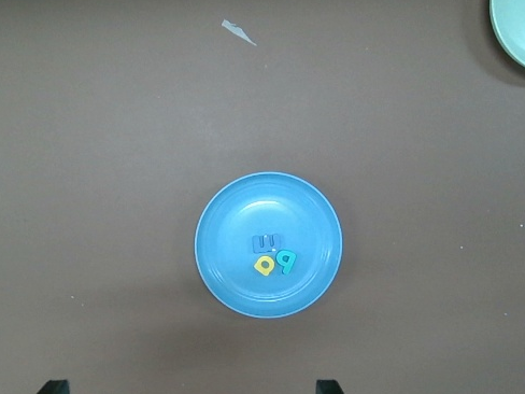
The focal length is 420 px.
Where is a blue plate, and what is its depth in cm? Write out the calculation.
Position in the image: (268, 231)
Edge pixels: (195, 244), (341, 244)
Apparent size = 341 - 195 = 146 px
True size ≈ 19.5 cm
Depth = focal length · true size / apparent size = 420 · 19.5 / 146 = 56.1 cm
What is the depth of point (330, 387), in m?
0.140
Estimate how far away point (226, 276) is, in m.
0.573
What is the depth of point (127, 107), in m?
0.565
